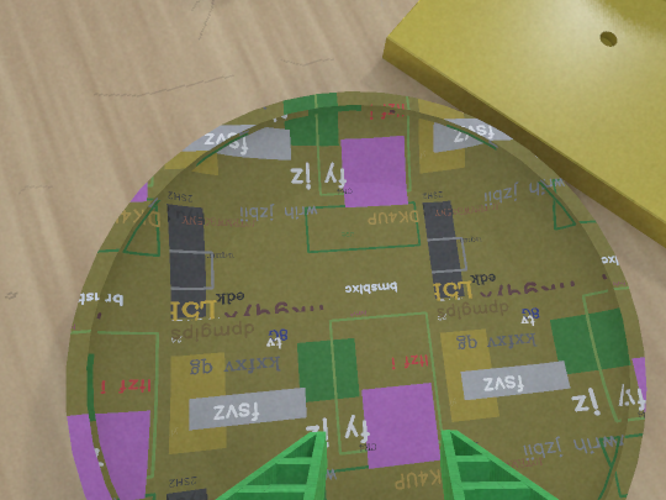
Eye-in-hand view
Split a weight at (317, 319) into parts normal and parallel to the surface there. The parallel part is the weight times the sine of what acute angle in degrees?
0 deg
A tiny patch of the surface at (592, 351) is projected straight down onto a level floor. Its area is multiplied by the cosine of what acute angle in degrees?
30 deg
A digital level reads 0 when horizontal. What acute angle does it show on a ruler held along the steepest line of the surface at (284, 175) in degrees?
24 deg
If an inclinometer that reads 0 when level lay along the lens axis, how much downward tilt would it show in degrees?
72 deg
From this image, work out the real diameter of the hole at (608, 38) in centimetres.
0.7 cm
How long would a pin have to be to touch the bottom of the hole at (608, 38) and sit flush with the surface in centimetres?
0.4 cm
